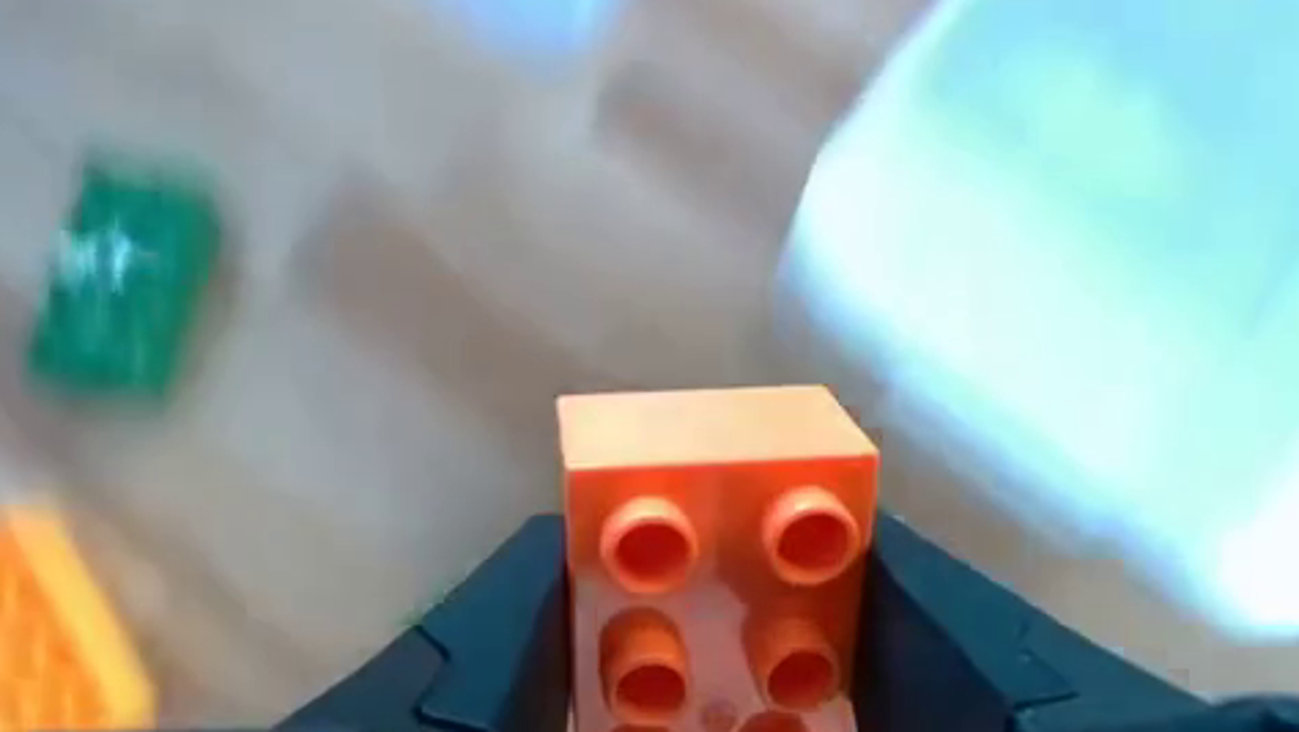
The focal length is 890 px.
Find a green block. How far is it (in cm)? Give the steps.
Position in the image: (138, 253)
Opposite edges: (95, 394), (162, 171)
Size in the image = √((162 - 95)² + (394 - 171)²) = 233 px
Real size ≈ 6.3 cm
Distance from the camera = focal length · real size / size in the image = 890 · 6.3 / 233 = 24.1 cm
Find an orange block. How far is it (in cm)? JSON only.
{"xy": [4, 599], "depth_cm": 22.5}
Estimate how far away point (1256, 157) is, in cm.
26.3
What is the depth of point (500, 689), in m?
0.07
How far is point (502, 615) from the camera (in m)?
0.08
